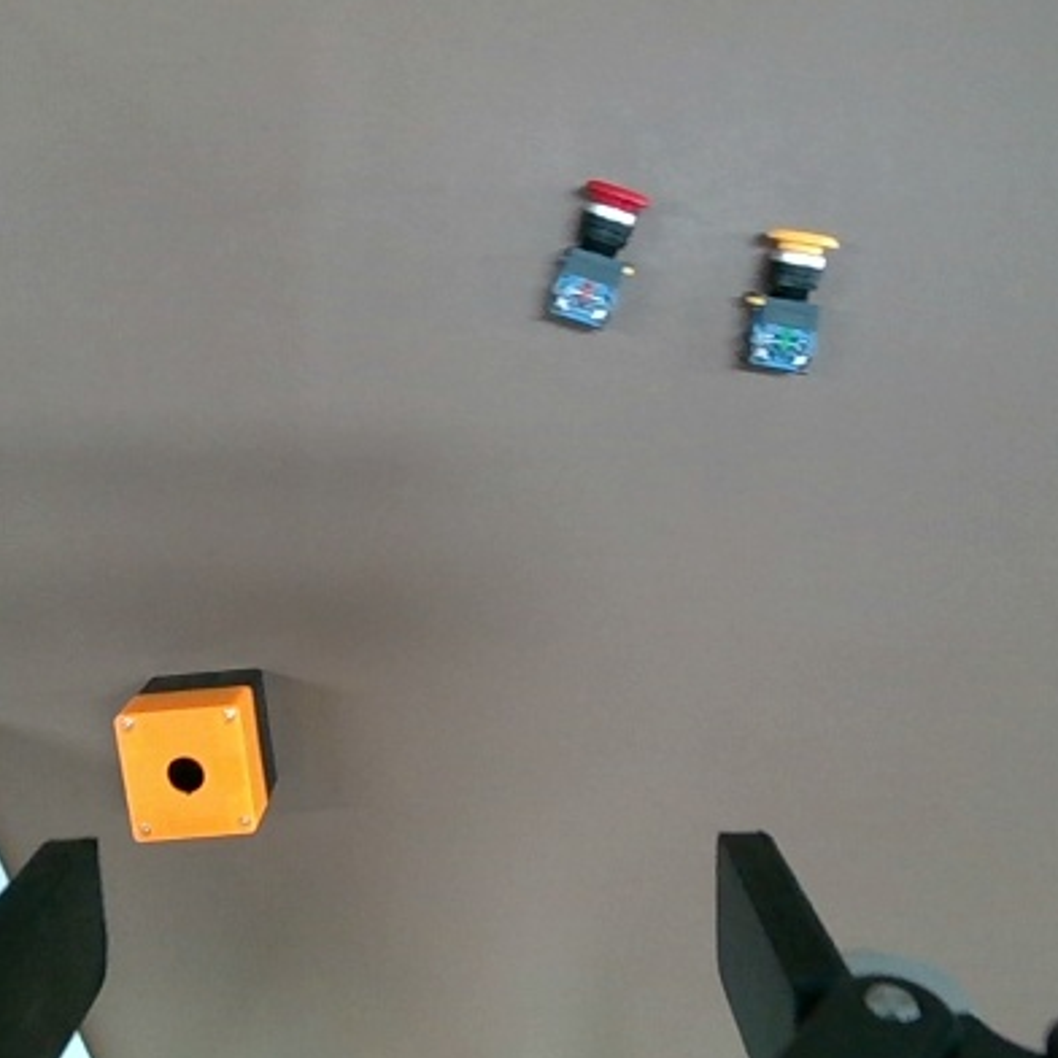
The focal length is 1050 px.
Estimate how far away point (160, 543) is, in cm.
63.0
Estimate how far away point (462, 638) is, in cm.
63.6
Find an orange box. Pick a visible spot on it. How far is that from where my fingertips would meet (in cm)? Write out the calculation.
Where the fingertips would meet: at (409, 854), depth ≈ 16.4 cm
Orange box: at (192, 738), depth ≈ 58.5 cm
Ahead = object depth − fingertip depth = 58.5 − 16.4 = 42.1 cm
Right of the fingertips ≈ -15.0 cm
Down from the fingertips ≈ 8.9 cm
Total distance = √(ahead² + right² + down²) = √(42.1² + (-15.0)² + 8.9²) = 45.6 cm
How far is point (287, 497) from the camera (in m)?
0.62
